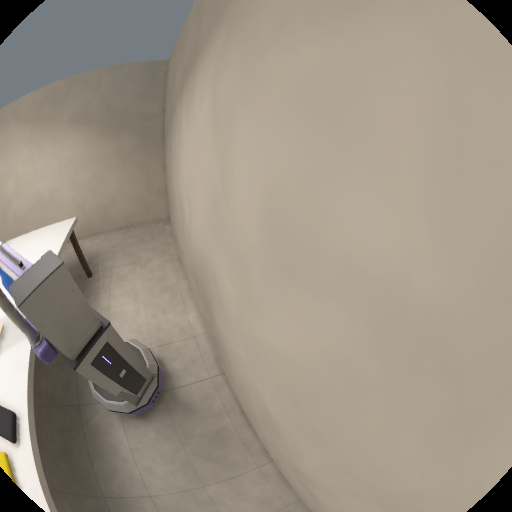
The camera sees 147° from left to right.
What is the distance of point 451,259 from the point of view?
10.1 cm

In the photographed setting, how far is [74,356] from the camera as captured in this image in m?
0.457

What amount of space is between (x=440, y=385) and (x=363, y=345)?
0.109 m

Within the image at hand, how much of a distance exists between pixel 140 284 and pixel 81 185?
1.794 metres

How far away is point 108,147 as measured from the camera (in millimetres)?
1889

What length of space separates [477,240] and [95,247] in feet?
10.985

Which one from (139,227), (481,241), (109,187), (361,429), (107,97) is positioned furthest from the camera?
(139,227)

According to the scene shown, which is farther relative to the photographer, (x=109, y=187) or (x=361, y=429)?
(x=109, y=187)

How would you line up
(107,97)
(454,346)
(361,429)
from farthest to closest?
(107,97) → (361,429) → (454,346)

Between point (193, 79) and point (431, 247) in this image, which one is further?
point (193, 79)

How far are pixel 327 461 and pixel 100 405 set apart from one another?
1.633m

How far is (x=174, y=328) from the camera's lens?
1609 mm

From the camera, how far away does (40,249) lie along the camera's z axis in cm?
106.9

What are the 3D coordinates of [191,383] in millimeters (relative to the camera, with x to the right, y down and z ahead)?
(-491, 970, 1252)

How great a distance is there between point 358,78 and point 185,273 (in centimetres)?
226.2

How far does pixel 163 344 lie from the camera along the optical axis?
4.808ft

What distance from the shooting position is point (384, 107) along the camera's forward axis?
0.115 meters

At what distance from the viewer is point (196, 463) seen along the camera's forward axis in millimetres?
763

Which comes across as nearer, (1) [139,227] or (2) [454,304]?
(2) [454,304]

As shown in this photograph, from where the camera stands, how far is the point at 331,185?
0.201 metres

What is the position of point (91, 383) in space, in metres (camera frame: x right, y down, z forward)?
(-1.138, 0.882, 0.841)

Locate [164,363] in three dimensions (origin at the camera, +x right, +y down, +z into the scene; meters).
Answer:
(-0.738, 0.868, 1.334)

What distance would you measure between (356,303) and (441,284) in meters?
0.103
